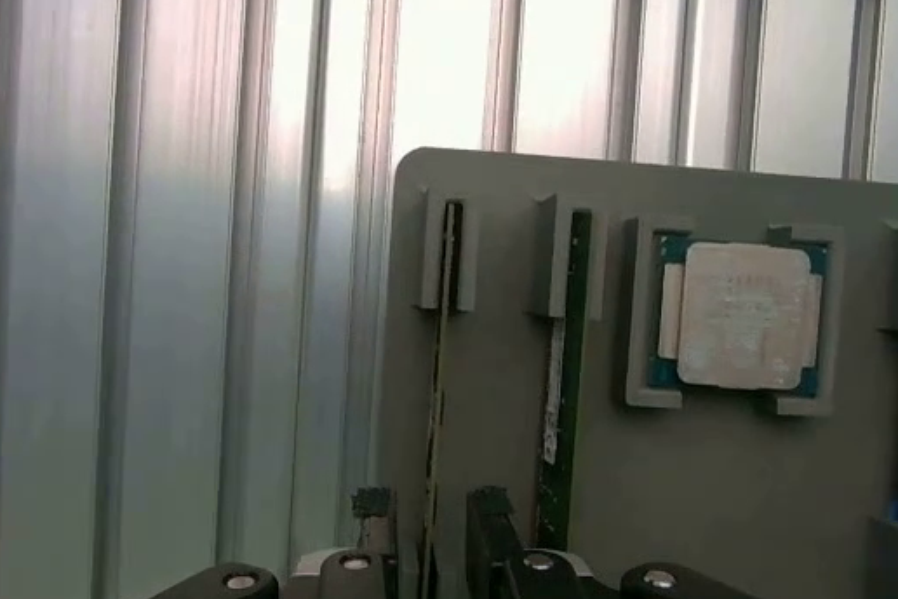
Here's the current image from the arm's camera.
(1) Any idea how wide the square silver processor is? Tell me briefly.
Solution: The span of the square silver processor from edge to edge is 4.2 centimeters.
